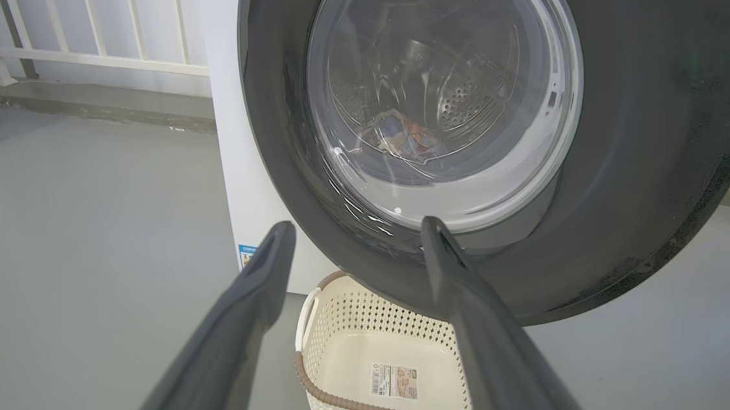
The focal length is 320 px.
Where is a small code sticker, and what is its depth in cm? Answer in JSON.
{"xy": [392, 377], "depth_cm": 50.2}
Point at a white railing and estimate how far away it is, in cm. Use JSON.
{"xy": [81, 57], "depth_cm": 118.8}
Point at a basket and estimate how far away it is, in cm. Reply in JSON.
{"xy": [377, 357], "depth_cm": 53.1}
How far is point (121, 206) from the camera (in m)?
0.802
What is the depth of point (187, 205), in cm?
83.5
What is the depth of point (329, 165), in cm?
43.9
